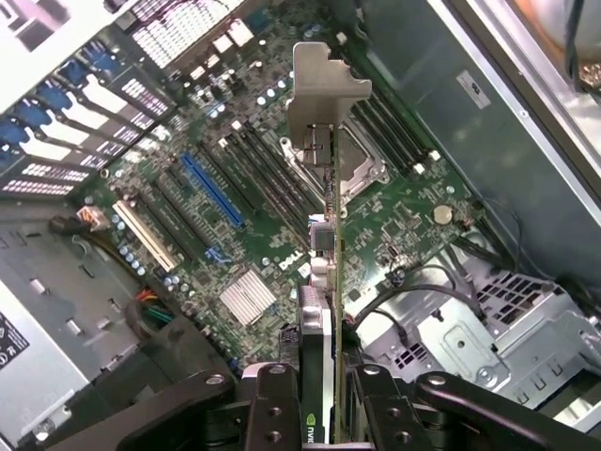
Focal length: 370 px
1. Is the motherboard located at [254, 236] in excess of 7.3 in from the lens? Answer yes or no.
yes
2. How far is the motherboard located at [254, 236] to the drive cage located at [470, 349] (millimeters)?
About 223 mm.
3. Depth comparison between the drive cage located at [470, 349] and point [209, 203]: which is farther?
Point [209, 203], it's more distant.
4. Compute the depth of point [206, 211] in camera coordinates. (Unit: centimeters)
The camera is 38.0 cm from point [206, 211].
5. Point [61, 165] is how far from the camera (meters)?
Approximately 0.315 m.
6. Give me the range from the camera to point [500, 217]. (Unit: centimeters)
Maybe 37.0 cm.
